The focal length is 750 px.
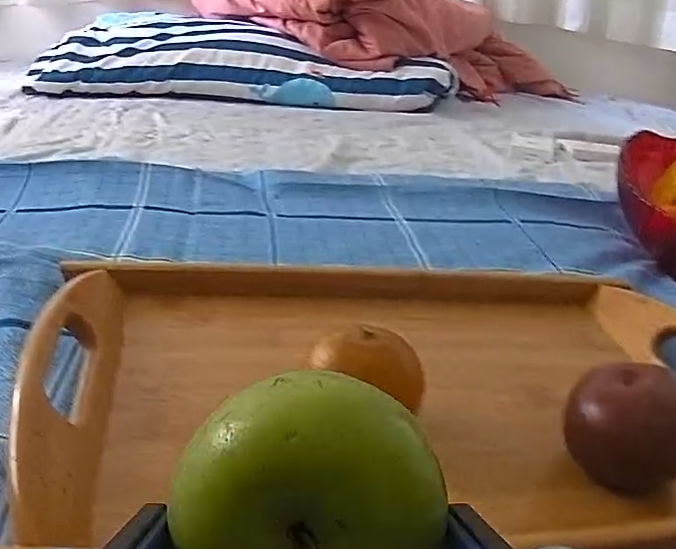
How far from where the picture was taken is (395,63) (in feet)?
3.96

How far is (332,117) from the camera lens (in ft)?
3.64

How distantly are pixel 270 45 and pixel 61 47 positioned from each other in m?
0.37

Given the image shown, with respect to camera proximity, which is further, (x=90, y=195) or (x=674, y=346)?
(x=90, y=195)

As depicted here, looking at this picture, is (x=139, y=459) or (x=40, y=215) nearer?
(x=139, y=459)

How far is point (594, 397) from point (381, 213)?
363 mm

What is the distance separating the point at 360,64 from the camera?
3.882 feet

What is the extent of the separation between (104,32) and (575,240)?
3.176 ft

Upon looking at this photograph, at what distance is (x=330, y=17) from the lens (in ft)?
3.86

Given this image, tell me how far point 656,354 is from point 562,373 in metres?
0.07

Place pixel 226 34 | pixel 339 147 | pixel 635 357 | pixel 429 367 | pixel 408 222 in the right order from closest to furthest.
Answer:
pixel 429 367
pixel 635 357
pixel 408 222
pixel 339 147
pixel 226 34

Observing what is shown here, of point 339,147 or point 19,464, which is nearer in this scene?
point 19,464

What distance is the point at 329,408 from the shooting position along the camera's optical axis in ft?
0.43

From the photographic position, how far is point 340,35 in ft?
3.93

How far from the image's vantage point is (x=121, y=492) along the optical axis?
276mm

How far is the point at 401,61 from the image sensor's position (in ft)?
3.98

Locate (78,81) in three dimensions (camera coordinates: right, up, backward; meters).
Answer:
(-0.419, 0.321, -1.139)

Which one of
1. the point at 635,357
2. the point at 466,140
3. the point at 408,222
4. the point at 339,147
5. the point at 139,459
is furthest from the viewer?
the point at 466,140

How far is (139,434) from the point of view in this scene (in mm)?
312

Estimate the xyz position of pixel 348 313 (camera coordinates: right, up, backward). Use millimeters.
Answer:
(6, -23, -444)

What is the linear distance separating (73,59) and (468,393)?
103.8cm

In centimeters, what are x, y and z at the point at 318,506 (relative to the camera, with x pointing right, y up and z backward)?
(-0.3, -4.0, -12.4)

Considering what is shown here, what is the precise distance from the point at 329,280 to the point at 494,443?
0.16 meters
